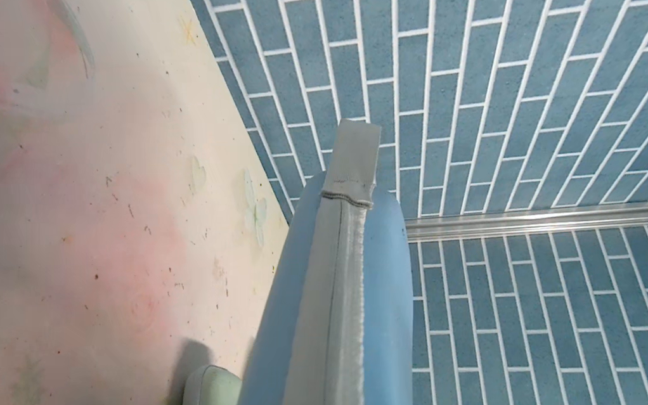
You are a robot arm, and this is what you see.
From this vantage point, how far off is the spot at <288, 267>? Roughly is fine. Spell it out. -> Ten centimetres.
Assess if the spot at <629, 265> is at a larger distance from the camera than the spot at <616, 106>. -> Yes.
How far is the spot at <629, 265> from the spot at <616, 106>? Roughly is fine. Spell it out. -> Thirty-one centimetres.
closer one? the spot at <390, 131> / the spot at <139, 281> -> The spot at <139, 281>.
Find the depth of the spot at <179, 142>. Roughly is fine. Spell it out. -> Forty centimetres.
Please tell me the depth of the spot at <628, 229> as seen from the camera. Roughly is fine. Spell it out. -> Seventy-nine centimetres.
